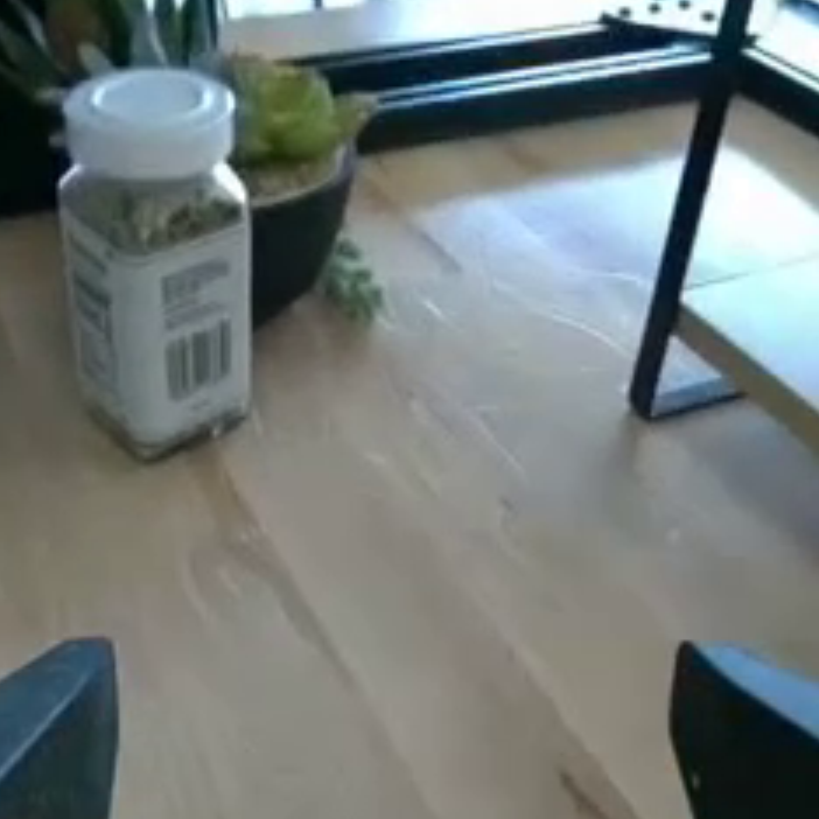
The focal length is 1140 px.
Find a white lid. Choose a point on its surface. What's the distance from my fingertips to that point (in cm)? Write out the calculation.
Where the fingertips would meet: pixel (403, 682), depth: about 10.9 cm
White lid: pixel (145, 117), depth: about 29.4 cm
Ahead = object depth - fingertip depth = 29.4 - 10.9 = 18.5 cm
Right of the fingertips: about -4.9 cm
Down from the fingertips: about -11.5 cm
Straight-line distance = sqrt(ahead^2 + right^2 + down^2) = sqrt(18.5^2 + (-4.9)^2 + (-11.5)^2) = 22.3 cm
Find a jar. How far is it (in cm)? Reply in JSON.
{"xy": [152, 190], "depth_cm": 30.1}
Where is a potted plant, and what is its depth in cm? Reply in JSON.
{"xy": [106, 26], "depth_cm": 36.5}
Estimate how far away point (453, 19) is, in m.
0.630
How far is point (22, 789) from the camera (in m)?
0.079
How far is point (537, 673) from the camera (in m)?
0.296
